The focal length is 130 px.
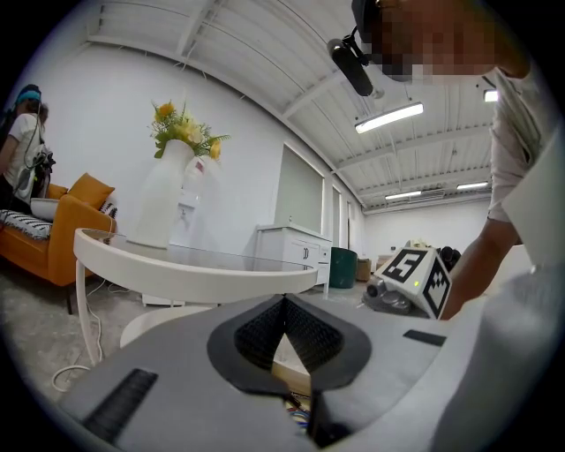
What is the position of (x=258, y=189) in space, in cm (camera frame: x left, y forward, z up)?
(32.9, 169.9, 48.6)

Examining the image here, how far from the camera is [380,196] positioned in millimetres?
4177

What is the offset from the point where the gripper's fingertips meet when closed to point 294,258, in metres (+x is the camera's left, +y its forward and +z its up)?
(-0.107, 1.235, -0.278)

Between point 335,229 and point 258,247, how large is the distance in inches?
101.03

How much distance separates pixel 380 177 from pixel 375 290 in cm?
458.7

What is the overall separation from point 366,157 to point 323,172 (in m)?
1.113

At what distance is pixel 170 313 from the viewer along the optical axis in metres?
0.348

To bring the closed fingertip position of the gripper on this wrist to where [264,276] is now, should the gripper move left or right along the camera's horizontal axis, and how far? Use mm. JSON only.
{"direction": "left", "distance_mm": 27}

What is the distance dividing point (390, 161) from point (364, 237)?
3.111m

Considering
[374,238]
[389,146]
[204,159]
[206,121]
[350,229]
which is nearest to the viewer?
[204,159]

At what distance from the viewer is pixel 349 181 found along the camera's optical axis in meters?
3.863

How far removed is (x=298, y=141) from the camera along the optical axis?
98.75 inches

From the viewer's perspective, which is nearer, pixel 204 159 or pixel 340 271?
pixel 204 159

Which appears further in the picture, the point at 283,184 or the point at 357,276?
the point at 357,276

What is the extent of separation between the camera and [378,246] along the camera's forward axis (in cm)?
448.7

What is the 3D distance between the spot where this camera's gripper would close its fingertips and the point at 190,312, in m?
0.557

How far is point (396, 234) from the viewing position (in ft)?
13.478

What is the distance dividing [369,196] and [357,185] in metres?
0.748

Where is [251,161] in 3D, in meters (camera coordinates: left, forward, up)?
(0.428, 1.654, 0.861)

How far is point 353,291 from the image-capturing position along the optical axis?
1850mm

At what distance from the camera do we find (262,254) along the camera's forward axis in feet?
4.825

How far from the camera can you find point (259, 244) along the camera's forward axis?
61.14 inches

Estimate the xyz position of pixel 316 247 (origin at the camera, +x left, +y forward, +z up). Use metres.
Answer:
(-0.419, 1.635, -0.271)

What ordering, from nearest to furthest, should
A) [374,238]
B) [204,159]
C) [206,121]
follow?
[204,159], [206,121], [374,238]

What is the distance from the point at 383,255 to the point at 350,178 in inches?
95.43

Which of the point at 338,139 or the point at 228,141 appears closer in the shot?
the point at 228,141

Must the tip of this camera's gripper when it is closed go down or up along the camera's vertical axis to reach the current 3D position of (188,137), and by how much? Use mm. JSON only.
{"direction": "up", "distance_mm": 260}
